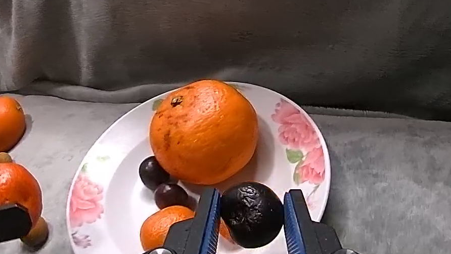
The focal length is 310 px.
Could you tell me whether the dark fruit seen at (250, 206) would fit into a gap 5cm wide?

yes

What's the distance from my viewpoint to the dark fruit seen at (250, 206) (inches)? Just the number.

4.5

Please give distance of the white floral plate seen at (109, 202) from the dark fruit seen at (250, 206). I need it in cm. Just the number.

13.5

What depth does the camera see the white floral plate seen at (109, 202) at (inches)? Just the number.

7.9

